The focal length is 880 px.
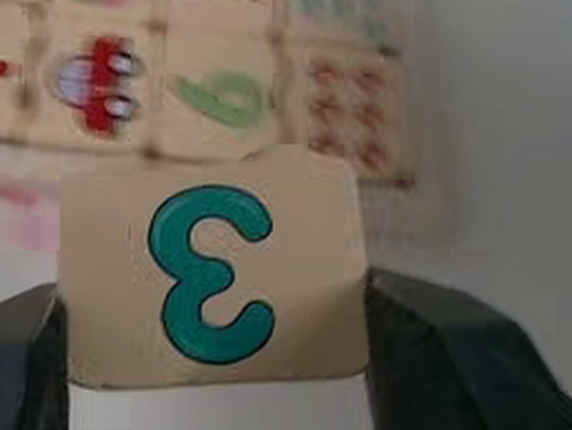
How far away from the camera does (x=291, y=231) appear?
0.102 metres

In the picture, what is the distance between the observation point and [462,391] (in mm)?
74

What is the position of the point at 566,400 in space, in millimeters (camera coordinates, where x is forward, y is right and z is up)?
(74, 22, -15)

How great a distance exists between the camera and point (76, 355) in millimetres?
95

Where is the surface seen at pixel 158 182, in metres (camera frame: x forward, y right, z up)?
(0.102, -0.015, 0.004)

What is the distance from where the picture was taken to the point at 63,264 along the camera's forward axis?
0.321 feet

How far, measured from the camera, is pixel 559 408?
7.2 centimetres

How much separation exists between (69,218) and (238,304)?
22 mm

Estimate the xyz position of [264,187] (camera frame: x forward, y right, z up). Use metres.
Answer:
(0.103, -0.003, 0.003)

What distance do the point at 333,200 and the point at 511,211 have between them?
0.108 meters

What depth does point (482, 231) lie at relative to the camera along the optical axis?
0.198 meters

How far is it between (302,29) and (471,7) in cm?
5.0

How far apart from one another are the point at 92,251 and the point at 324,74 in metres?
0.117

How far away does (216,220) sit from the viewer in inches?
3.98

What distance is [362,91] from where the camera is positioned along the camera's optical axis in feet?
0.676

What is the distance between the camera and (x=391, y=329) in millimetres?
94
